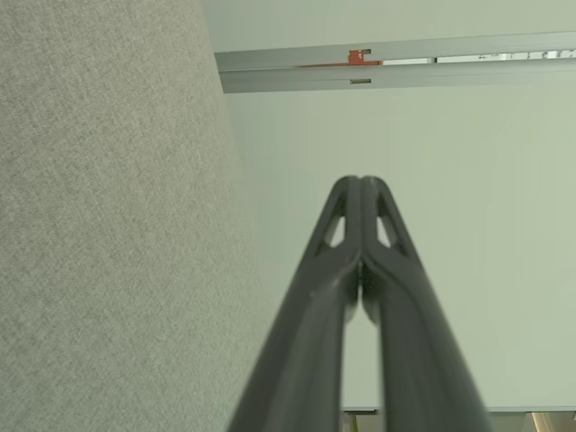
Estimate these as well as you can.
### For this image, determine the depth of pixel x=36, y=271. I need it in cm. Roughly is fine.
Approximately 20 centimetres

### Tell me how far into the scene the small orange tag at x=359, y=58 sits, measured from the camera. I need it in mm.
Approximately 684 millimetres

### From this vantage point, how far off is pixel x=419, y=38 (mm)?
Approximately 649 millimetres

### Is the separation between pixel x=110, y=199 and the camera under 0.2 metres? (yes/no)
No

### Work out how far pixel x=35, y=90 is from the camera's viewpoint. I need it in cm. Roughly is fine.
Approximately 20 centimetres

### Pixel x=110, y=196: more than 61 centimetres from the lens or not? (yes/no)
No

